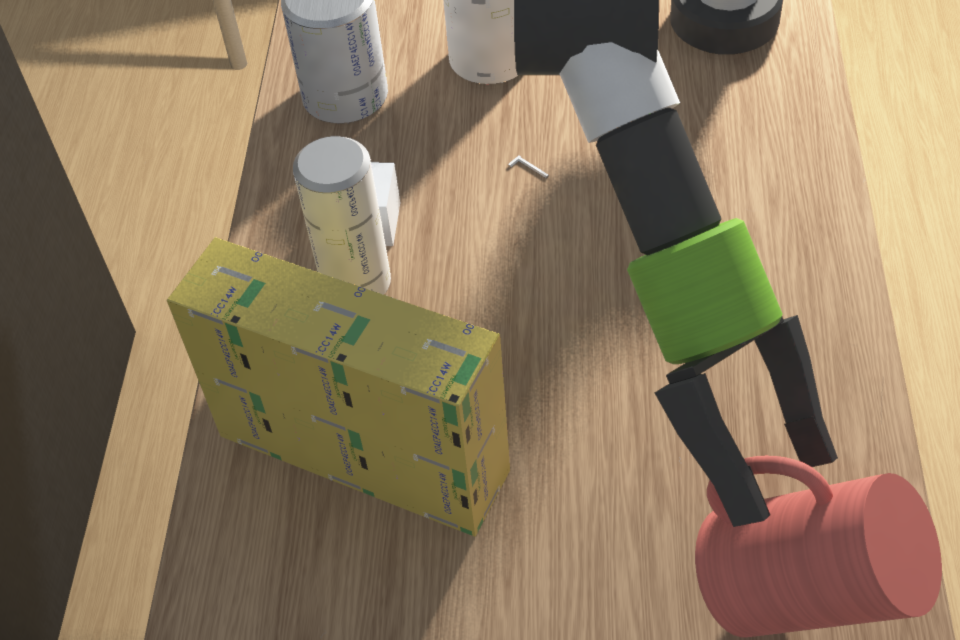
1. Which would the camera see as farther away: the mug at (820, 555) or the can at (337, 57)?
can
2. The box at (348, 382) is how far from the camera? Give it in inches. Just the number.
30
3. Along the camera's depth axis, how much farther is pixel (30, 274) than pixel (317, 399)? Give it in inches. Just the number.
26
4. Report the depth value at pixel (403, 393). Give it in inches. Just the number.
29
5. How far is pixel (104, 498) from where the picture was taken? Give it in inches. Just the number.
65
6. Less than 90 inches between the lens and pixel (717, 161)? Answer yes or no.
Yes
